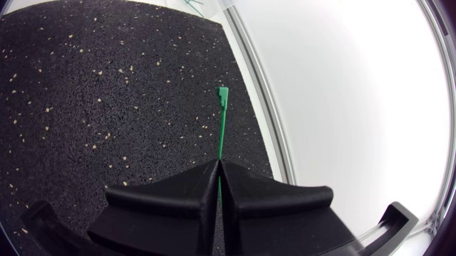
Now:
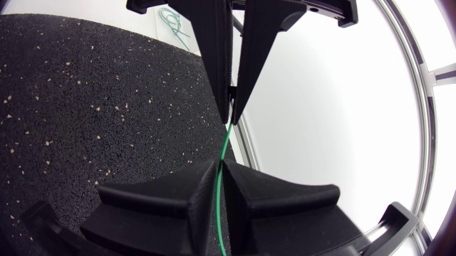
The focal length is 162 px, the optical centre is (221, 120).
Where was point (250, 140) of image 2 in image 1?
[276, 109]
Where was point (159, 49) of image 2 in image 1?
[168, 15]
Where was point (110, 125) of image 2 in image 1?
[113, 87]
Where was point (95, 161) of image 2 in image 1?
[95, 124]
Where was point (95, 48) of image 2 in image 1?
[98, 19]
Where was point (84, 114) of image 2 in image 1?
[85, 78]
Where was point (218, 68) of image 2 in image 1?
moved
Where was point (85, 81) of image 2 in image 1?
[88, 49]
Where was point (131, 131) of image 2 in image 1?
[136, 93]
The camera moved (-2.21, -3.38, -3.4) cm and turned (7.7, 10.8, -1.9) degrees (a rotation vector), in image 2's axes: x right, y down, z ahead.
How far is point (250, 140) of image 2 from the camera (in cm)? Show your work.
In image 1: (276, 109)
Lens distortion: small
Corrected for the turn = (276, 109) rotated by (-7.7, -10.8, 1.9) degrees = (244, 132)
Shift in y = 132 − 140 = -8 px, too small to triangulate
Depth by eye ≈ 55.4 cm
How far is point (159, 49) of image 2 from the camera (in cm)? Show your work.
In image 1: (168, 15)
Lens distortion: too large to triangulate
Depth by eye ≈ 31.8 cm
